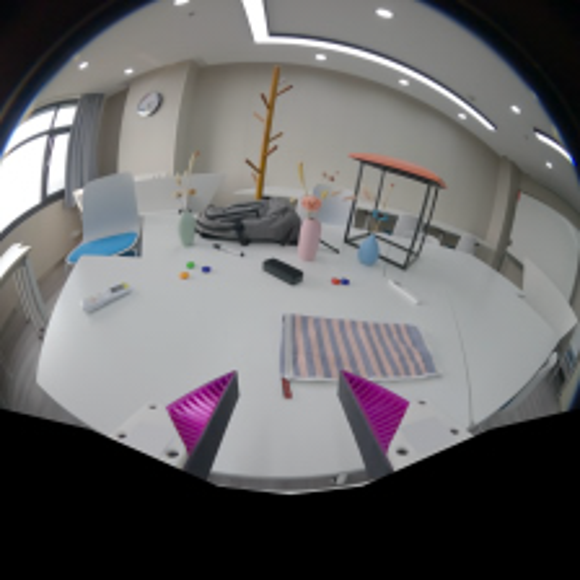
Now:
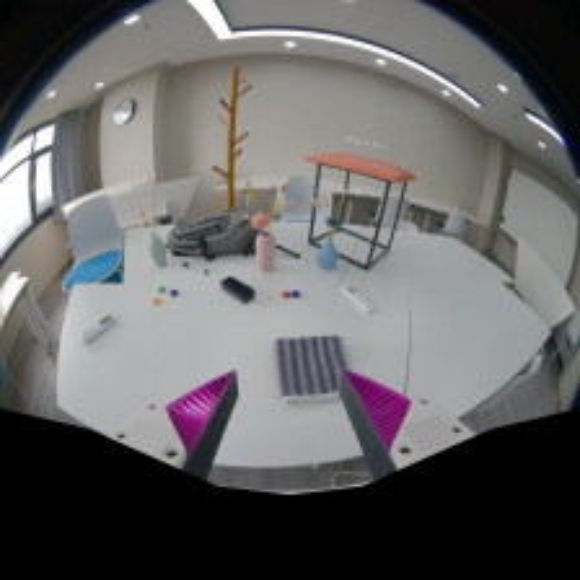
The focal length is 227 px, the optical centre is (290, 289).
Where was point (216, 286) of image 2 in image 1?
[257, 266]
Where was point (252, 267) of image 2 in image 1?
[293, 255]
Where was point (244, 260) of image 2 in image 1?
[282, 248]
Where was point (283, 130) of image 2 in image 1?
[306, 142]
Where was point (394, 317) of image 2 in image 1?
[440, 311]
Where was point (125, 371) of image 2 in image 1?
[138, 347]
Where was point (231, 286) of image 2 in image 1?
[276, 267]
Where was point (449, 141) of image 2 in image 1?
[463, 164]
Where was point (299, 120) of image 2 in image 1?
[322, 133]
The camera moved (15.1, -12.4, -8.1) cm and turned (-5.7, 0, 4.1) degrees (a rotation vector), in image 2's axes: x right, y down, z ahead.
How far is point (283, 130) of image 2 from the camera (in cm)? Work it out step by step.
In image 1: (306, 142)
Lens distortion: too large to triangulate
Depth by eye: about 231.4 cm
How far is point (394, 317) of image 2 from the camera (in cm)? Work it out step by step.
In image 1: (440, 311)
Lens distortion: too large to triangulate
Depth by eye: about 73.5 cm
